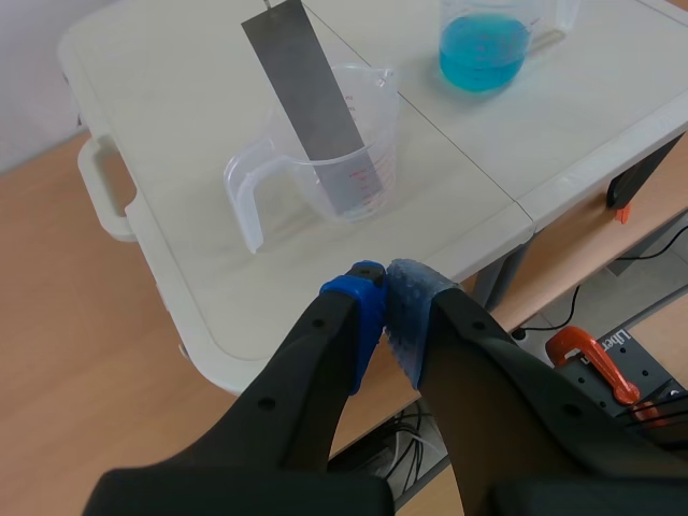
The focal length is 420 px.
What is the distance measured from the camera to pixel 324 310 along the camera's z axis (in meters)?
0.097

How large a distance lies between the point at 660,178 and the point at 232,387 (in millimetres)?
607

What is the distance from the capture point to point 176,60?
461 millimetres

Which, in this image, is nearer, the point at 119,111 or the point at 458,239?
the point at 458,239

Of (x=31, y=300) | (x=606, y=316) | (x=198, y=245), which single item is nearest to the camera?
(x=198, y=245)

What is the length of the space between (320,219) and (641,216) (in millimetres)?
451

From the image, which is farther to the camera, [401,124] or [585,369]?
[585,369]

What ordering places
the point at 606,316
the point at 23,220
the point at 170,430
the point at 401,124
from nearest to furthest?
the point at 401,124 < the point at 170,430 < the point at 23,220 < the point at 606,316

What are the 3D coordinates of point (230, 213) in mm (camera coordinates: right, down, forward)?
(-100, -45, 360)

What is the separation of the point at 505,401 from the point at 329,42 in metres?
0.454

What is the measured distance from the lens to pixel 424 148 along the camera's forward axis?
36.5 cm

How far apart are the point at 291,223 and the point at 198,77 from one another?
0.724 feet

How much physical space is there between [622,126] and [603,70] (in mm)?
67

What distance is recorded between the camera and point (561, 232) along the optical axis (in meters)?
0.552

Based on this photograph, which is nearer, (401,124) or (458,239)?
(458,239)

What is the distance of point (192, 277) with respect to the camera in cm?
33.3

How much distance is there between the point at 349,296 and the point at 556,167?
302 mm

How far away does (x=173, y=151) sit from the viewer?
1.312 ft

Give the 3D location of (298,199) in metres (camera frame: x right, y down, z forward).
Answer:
(-0.042, -0.056, 0.358)

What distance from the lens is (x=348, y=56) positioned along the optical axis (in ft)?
1.410

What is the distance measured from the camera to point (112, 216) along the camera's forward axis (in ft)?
1.264

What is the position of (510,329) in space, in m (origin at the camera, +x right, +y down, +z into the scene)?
(0.195, 0.077, 0.507)

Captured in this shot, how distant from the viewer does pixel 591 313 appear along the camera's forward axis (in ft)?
3.931
